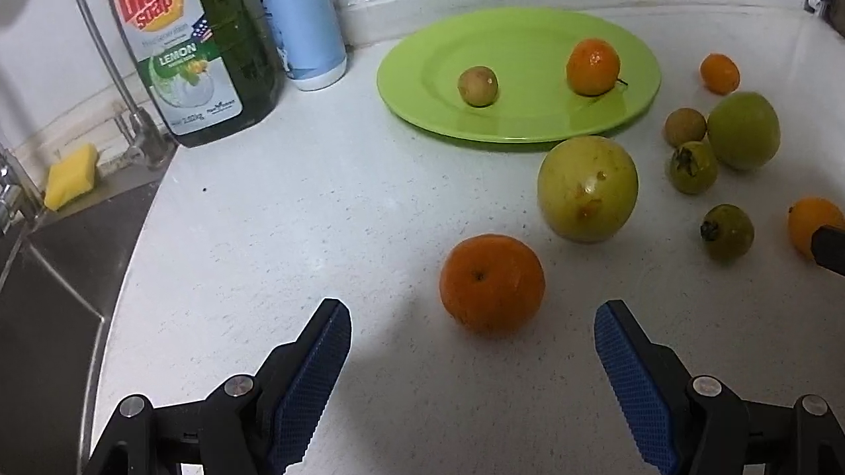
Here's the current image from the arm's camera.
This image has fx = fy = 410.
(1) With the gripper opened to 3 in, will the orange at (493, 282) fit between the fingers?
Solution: yes
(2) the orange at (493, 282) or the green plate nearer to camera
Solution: the orange
